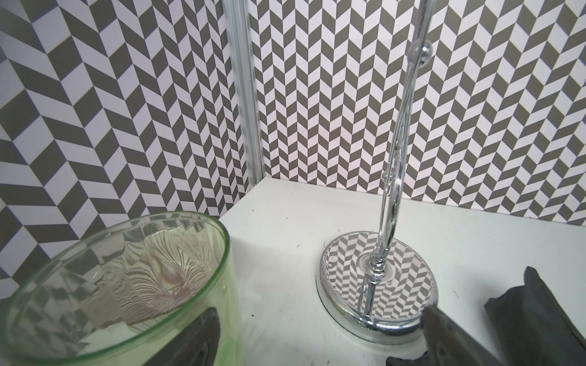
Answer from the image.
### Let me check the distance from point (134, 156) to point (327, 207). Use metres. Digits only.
0.323

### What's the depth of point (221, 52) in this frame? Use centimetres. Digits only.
40.2

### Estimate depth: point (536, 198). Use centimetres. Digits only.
40.3

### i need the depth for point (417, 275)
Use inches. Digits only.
10.5

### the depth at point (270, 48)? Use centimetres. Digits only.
41.7

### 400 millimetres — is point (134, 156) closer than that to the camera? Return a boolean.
True

